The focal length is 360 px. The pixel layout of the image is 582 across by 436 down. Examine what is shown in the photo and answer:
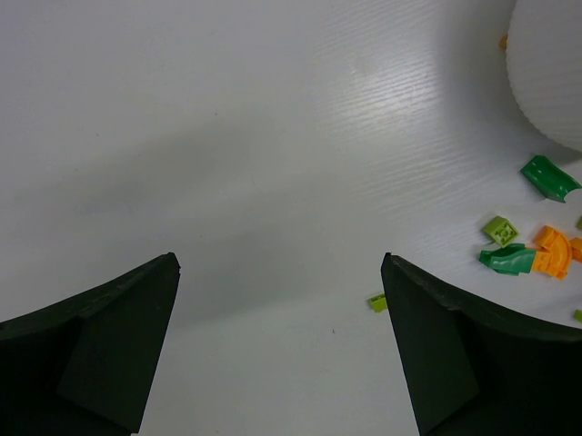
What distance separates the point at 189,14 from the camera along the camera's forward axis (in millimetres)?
238

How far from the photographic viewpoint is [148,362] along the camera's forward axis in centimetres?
12.0

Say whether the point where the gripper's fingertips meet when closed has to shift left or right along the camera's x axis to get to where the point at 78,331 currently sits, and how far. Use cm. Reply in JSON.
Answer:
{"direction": "left", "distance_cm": 4.3}

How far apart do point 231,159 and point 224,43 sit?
3.10 inches

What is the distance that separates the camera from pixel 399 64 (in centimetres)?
24.3

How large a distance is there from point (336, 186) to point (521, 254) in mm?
145

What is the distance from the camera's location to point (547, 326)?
0.236 feet

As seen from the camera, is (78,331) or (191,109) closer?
(78,331)

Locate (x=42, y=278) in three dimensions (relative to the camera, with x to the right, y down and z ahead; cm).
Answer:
(-20.4, 4.9, 28.6)

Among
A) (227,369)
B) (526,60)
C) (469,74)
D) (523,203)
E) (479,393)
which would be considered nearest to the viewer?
(479,393)

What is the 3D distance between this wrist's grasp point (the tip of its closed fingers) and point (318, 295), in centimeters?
14.6

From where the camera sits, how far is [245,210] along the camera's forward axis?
0.269 metres

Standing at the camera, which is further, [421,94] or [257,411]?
[257,411]

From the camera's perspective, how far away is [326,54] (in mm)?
242

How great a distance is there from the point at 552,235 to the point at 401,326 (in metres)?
0.213

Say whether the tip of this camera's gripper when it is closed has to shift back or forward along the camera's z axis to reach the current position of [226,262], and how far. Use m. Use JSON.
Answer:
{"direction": "forward", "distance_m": 0.131}

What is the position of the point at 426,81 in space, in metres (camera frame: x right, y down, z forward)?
(0.092, -0.095, 0.246)

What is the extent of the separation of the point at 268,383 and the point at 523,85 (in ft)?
0.952

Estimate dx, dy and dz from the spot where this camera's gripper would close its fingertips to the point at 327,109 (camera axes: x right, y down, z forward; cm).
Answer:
(3.0, -9.5, 10.2)

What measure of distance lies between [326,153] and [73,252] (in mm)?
213

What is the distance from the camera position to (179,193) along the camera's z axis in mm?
267

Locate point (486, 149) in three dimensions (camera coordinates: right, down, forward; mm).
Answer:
(139, -50, 256)

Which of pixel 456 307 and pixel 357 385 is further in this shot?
pixel 357 385

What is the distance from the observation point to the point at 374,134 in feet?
0.836

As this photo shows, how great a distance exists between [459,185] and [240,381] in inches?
9.47

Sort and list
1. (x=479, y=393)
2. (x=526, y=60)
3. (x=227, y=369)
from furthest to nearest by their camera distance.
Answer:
(x=227, y=369) → (x=526, y=60) → (x=479, y=393)

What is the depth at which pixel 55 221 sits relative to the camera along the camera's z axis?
27.4 cm
